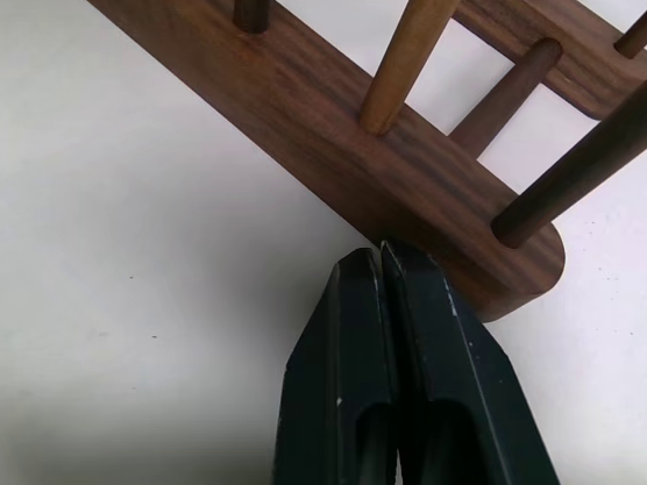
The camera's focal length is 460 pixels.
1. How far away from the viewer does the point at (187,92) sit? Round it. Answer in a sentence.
The camera sees the point at (187,92) at a depth of 12 centimeters.
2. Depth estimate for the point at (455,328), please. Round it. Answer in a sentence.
Along the camera's viewing axis, the point at (455,328) is 7 centimeters out.
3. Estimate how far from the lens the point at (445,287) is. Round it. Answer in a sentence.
The picture puts the point at (445,287) at a depth of 7 centimeters.
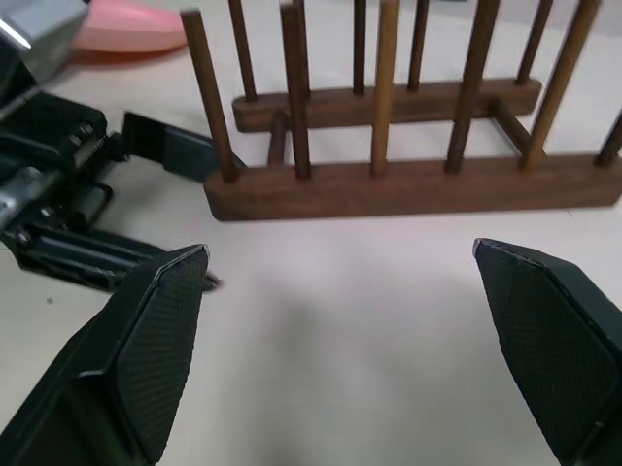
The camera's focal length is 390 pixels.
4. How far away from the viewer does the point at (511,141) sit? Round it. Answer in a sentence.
The camera sees the point at (511,141) at a depth of 24 centimeters.
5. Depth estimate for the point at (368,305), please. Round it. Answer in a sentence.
Along the camera's viewing axis, the point at (368,305) is 15 centimeters out.
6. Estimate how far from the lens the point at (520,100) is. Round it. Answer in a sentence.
The picture puts the point at (520,100) at a depth of 26 centimeters.
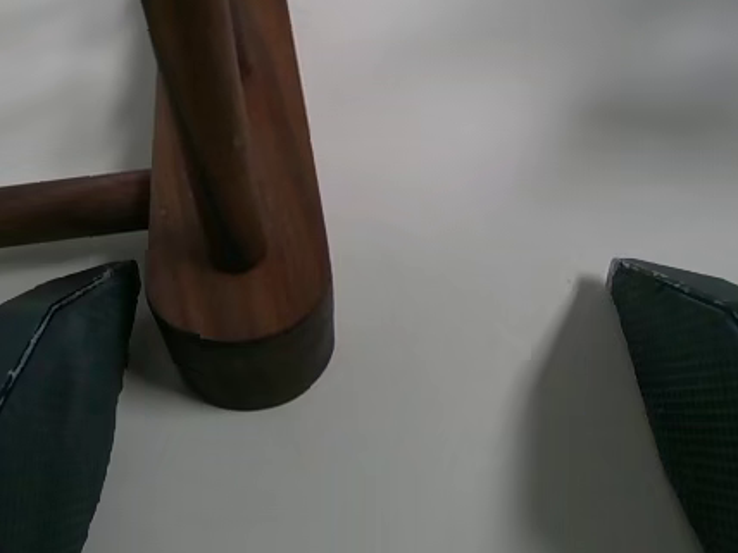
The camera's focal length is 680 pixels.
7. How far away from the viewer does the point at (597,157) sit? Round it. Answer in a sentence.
The camera sees the point at (597,157) at a depth of 12 centimeters.
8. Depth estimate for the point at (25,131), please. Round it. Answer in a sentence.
Along the camera's viewing axis, the point at (25,131) is 12 centimeters out.
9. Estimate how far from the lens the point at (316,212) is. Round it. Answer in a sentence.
The picture puts the point at (316,212) at a depth of 9 centimeters.
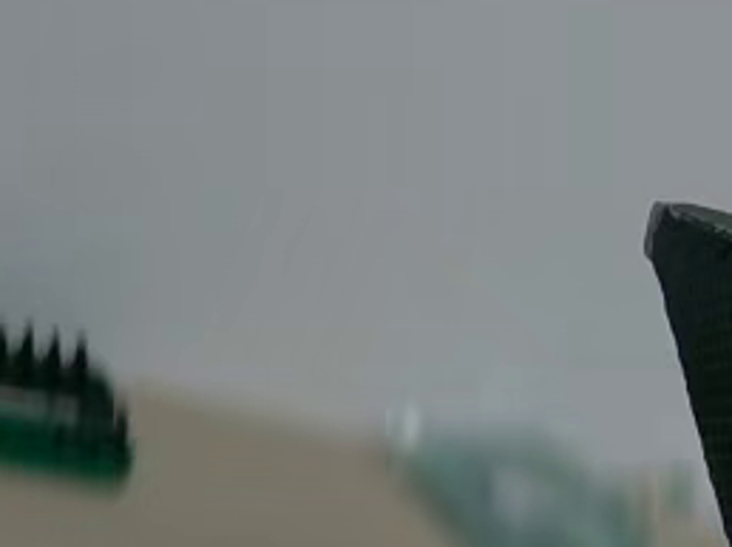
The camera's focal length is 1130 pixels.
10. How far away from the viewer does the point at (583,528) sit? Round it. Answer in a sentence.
The camera sees the point at (583,528) at a depth of 69 centimeters.
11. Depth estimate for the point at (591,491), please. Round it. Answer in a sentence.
Along the camera's viewing axis, the point at (591,491) is 72 centimeters out.
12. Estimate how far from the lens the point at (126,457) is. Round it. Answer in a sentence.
The picture puts the point at (126,457) at a depth of 56 centimeters.
